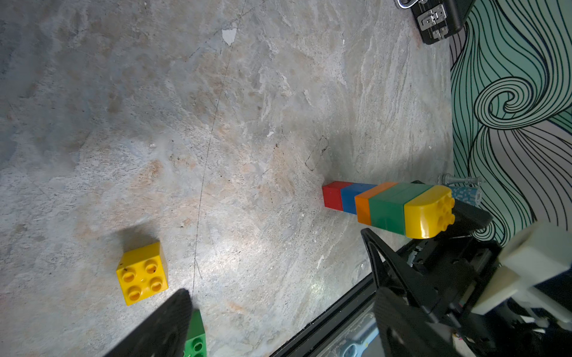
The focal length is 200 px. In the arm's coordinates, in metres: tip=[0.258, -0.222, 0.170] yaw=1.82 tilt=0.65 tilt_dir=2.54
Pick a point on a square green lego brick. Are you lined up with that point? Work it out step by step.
Square green lego brick: at (195, 344)
Going straight down, the gripper lands at: (213, 220)
Error right in the image ≈ -0.027 m
Error up in the image ≈ -0.102 m
Image right, in the arm's axes = (cos(yaw), sin(yaw)) = (cos(1.82), sin(1.82)) = (-0.247, 0.969)
Image up, in the arm's axes = (-sin(yaw), cos(yaw)) = (-0.969, -0.247)
Move = error right × image right + error up × image up = -0.027 × (-0.247, 0.969) + (-0.102) × (-0.969, -0.247) = (0.106, -0.001) m
New position = tip + move = (0.258, -0.222) + (0.106, -0.001) = (0.364, -0.223) m
Length of the move = √(0.106² + (-0.001)²) = 0.106 m
Lined up (within 0.02 m)? 0.106 ≥ 0.02, so no
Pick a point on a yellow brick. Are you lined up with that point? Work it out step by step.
Yellow brick: at (141, 268)
Going straight down, the gripper lands at: (213, 220)
Error right in the image ≈ -0.068 m
Error up in the image ≈ -0.023 m
Image right, in the arm's axes = (cos(yaw), sin(yaw)) = (cos(1.82), sin(1.82)) = (-0.247, 0.969)
Image up, in the arm's axes = (-sin(yaw), cos(yaw)) = (-0.969, -0.247)
Move = error right × image right + error up × image up = -0.068 × (-0.247, 0.969) + (-0.023) × (-0.969, -0.247) = (0.039, -0.060) m
New position = tip + move = (0.258, -0.222) + (0.039, -0.060) = (0.297, -0.282) m
Length of the move = √(0.039² + (-0.060)²) = 0.072 m
Lined up (within 0.02 m)? 0.072 ≥ 0.02, so no
